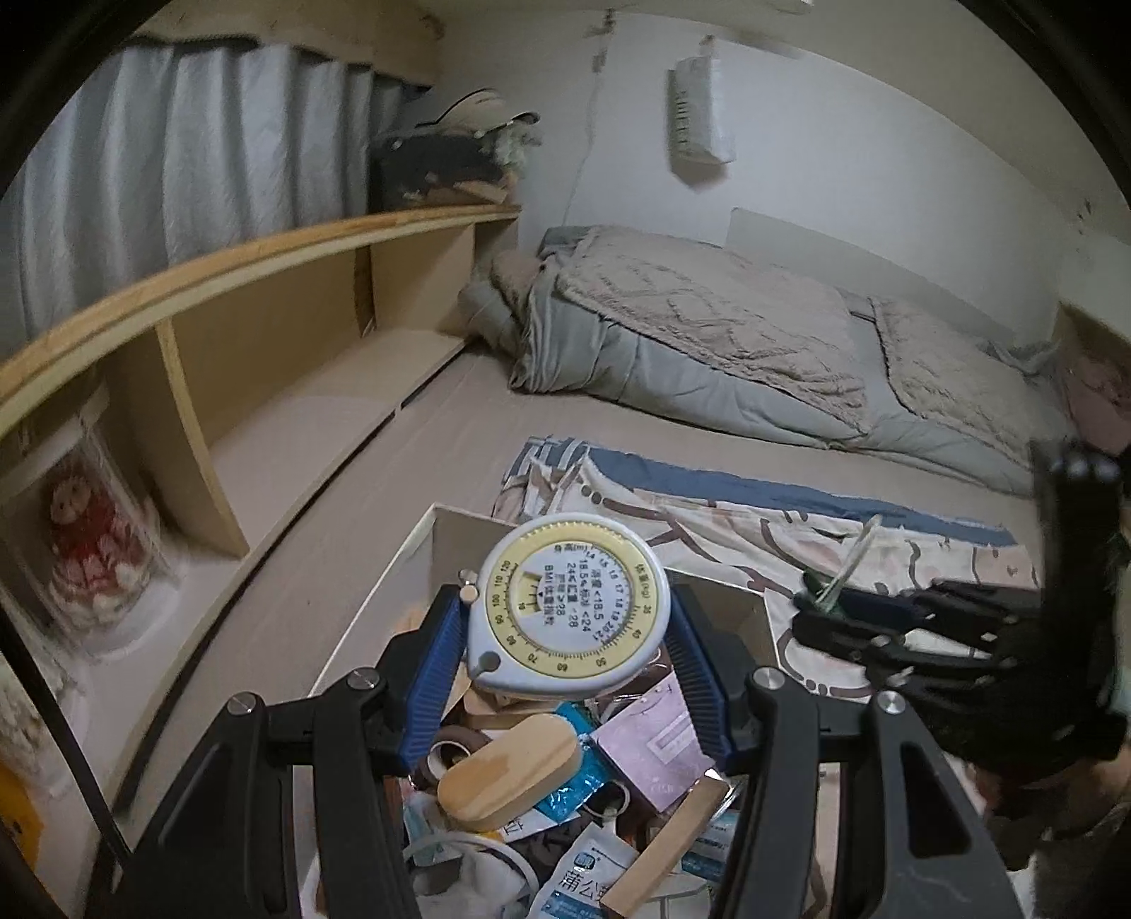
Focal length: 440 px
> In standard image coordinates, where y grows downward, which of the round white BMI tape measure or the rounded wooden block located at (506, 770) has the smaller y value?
the round white BMI tape measure
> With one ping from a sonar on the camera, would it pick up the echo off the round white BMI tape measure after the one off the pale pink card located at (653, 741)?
no
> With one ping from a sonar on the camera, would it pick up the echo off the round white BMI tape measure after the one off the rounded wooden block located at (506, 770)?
no
